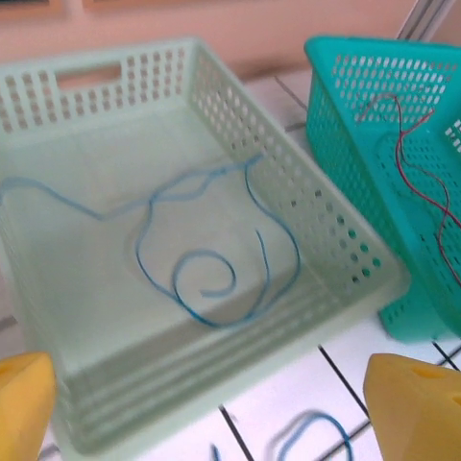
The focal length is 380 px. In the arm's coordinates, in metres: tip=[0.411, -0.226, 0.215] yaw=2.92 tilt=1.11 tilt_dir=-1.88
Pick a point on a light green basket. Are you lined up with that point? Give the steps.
Light green basket: at (34, 115)
Going straight down, the gripper lands at: (165, 443)
Gap right in the image ≈ -0.147 m
Gap up in the image ≈ 0.292 m
Image right, in the arm's axes = (cos(yaw), sin(yaw)) = (cos(2.92), sin(2.92)) = (-0.976, 0.220)
Image up, in the arm's axes = (-sin(yaw), cos(yaw)) = (-0.220, -0.976)
Move = gap right · image right + gap up · image up = -0.147 · (-0.976, 0.220) + 0.292 · (-0.220, -0.976) = (0.079, -0.317) m
Target = tip + move = (0.411, -0.226) + (0.079, -0.317) = (0.490, -0.543) m
Distance to move = √(0.079² + (-0.317)²) = 0.327 m
Lined up (within 0.02 m)? 0.327 ≥ 0.02, so no
